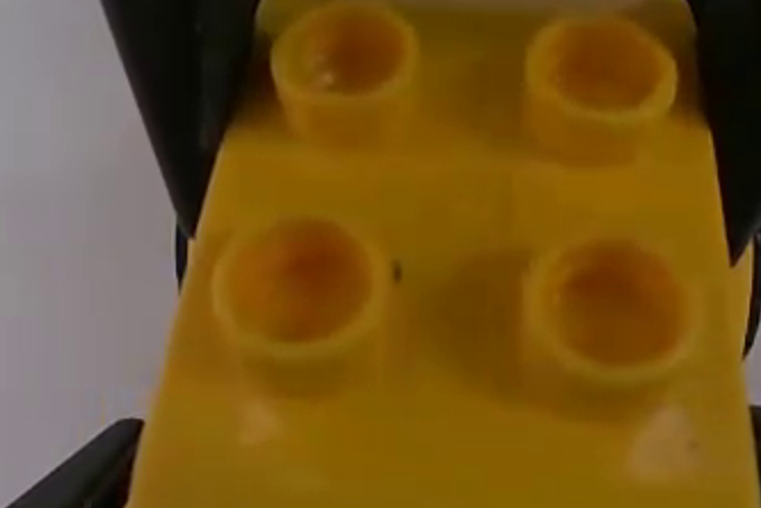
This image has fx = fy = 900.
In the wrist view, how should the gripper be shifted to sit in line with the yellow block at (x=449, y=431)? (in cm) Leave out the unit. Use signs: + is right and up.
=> [0.0, 3.4]
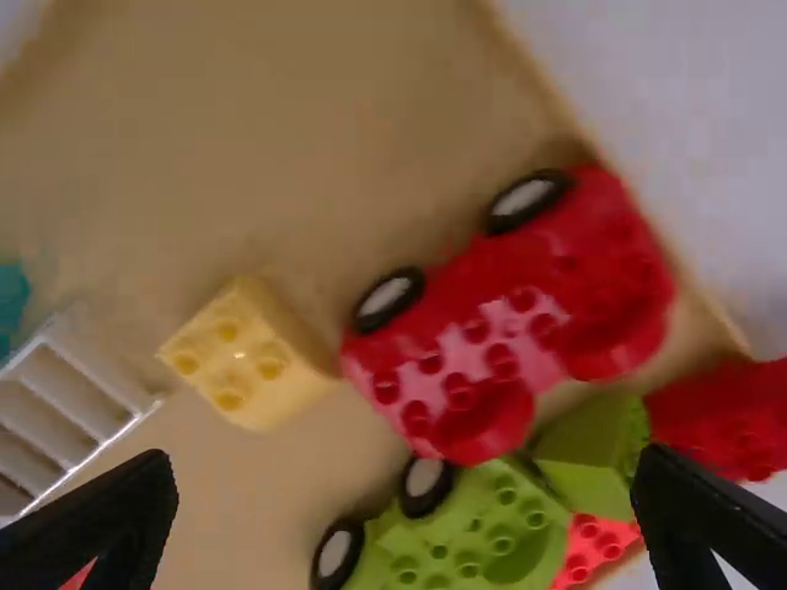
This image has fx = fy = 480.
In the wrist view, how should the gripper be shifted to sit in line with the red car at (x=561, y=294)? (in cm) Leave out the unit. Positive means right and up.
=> [4.2, 1.6]
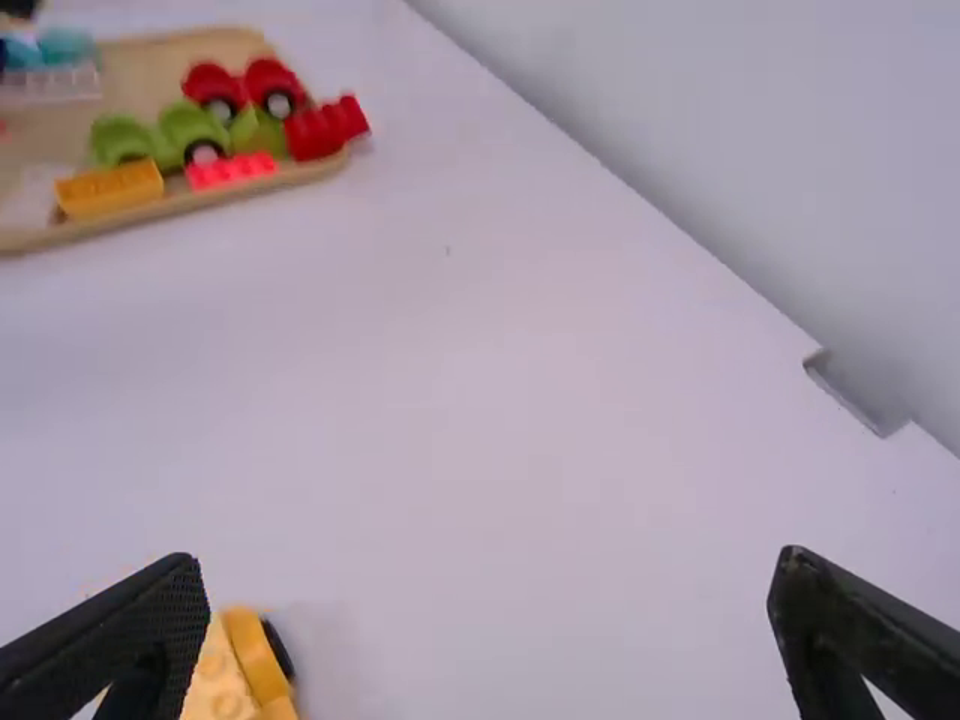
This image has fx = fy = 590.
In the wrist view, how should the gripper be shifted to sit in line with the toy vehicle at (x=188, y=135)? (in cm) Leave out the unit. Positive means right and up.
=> [-21.7, 3.9]
